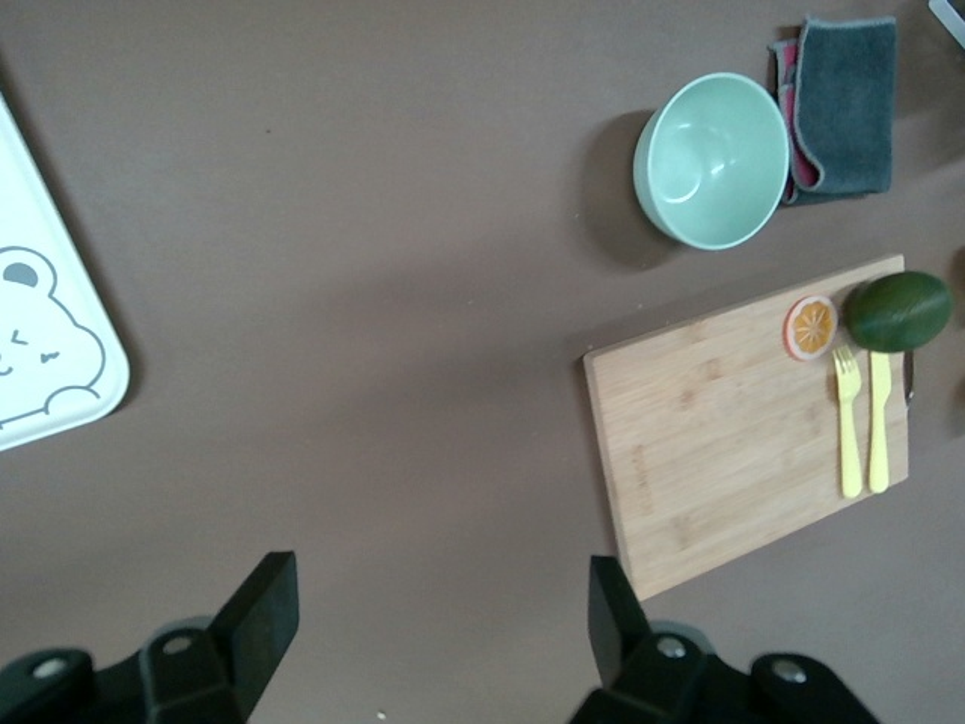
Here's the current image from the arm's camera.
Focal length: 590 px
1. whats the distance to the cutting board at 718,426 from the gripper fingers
16 in
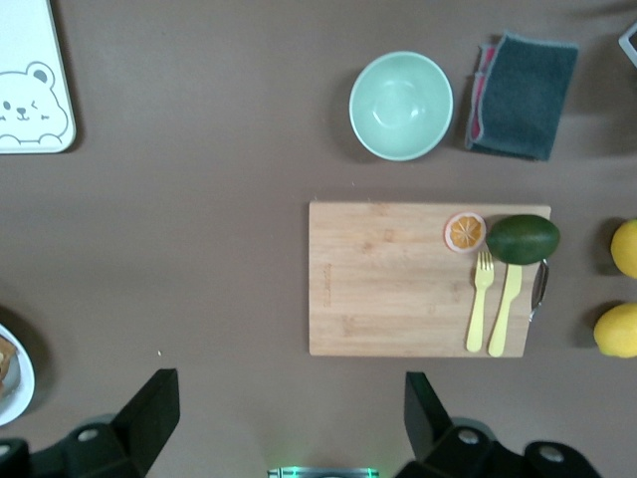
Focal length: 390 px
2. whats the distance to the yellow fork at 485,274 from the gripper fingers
18 in
